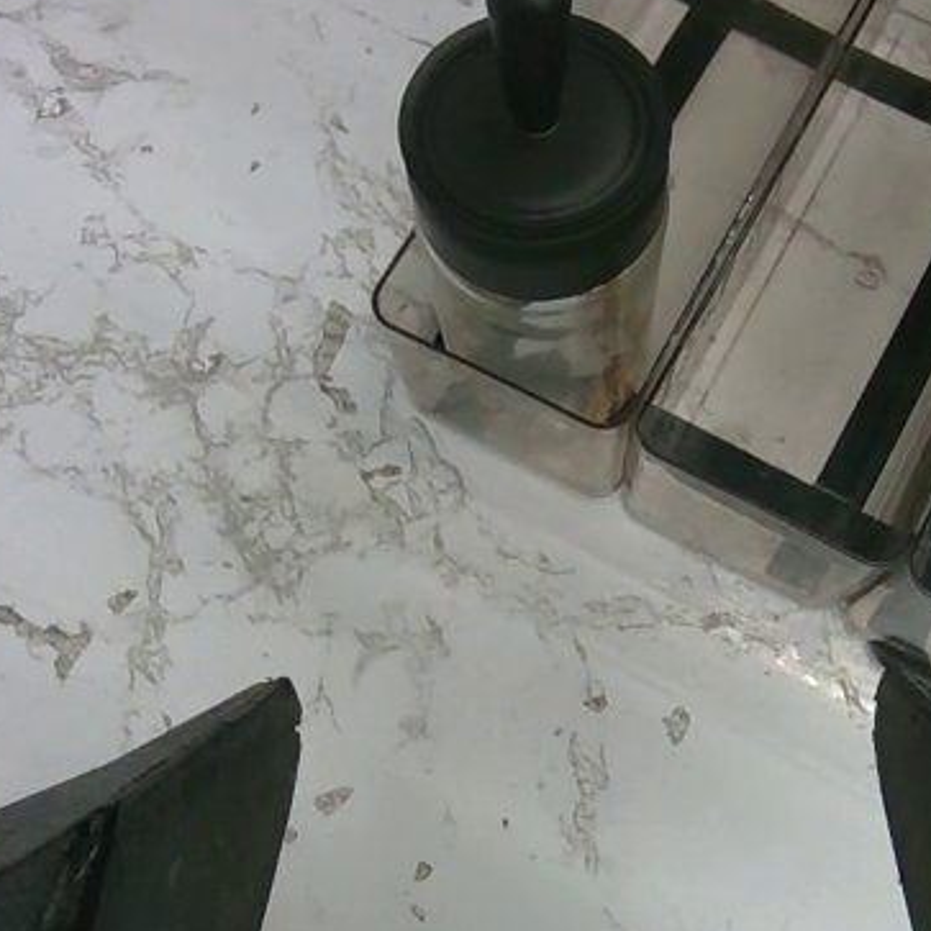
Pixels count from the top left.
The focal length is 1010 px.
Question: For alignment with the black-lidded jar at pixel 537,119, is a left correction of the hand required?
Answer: Yes.

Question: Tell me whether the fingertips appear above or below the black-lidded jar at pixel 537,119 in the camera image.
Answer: Below.

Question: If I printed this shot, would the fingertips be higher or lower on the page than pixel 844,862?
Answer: Higher.

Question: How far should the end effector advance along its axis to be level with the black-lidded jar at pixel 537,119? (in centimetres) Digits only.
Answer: 13.3

